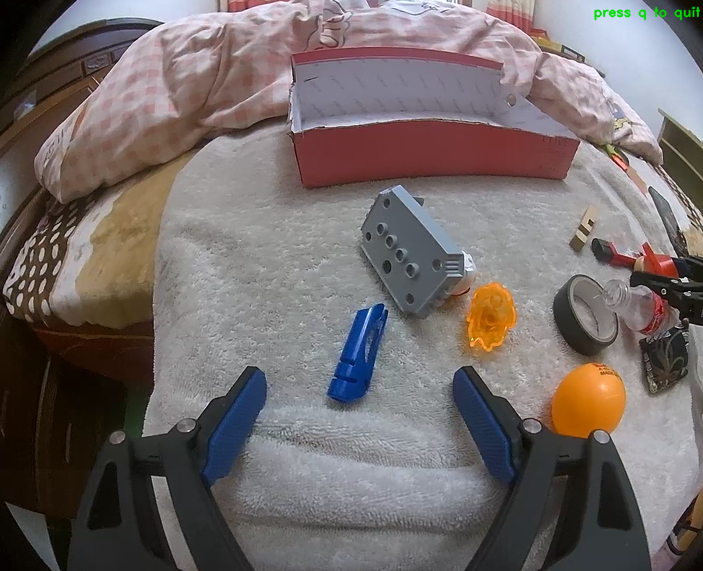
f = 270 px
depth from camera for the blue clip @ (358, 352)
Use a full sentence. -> The blue clip @ (358, 352) is at a depth of 11.3 cm.
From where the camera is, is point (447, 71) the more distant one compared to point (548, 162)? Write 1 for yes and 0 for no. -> 1
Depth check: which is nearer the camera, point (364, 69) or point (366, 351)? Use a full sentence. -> In this photo, of point (364, 69) and point (366, 351), the one closer to the camera is point (366, 351).
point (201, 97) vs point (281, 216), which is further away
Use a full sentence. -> As for point (201, 97) and point (281, 216), the farther away is point (201, 97).
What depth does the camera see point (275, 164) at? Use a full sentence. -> Looking through the camera, point (275, 164) is about 22.9 cm away.
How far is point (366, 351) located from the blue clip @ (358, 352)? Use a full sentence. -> Point (366, 351) and the blue clip @ (358, 352) are 0.4 cm apart.
